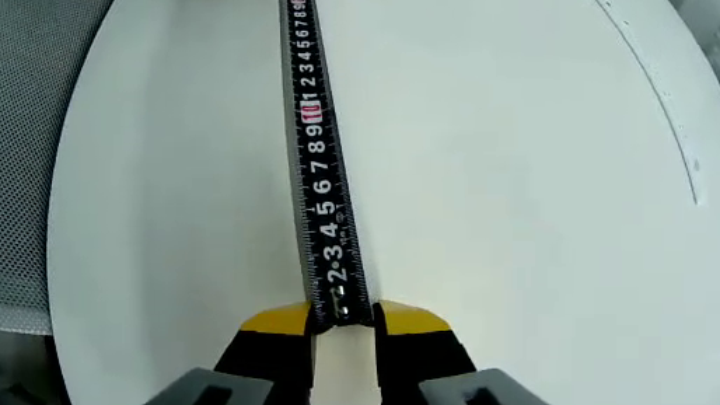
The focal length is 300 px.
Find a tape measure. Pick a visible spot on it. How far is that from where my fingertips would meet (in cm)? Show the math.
Where the fingertips would meet: at (344, 301), depth ≈ 12.5 cm
Tape measure: at (322, 209), depth ≈ 13.2 cm
Ahead = object depth - fingertip depth = 13.2 - 12.5 = 0.7 cm
Right of the fingertips ≈ -1.0 cm
Down from the fingertips ≈ -4.2 cm
Distance = sqrt(ahead^2 + right^2 + down^2) = sqrt(0.7^2 + (-1.0)^2 + (-4.2)^2) = 4.4 cm
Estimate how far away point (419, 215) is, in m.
0.142
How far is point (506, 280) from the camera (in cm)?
12.8
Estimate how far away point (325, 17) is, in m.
0.190
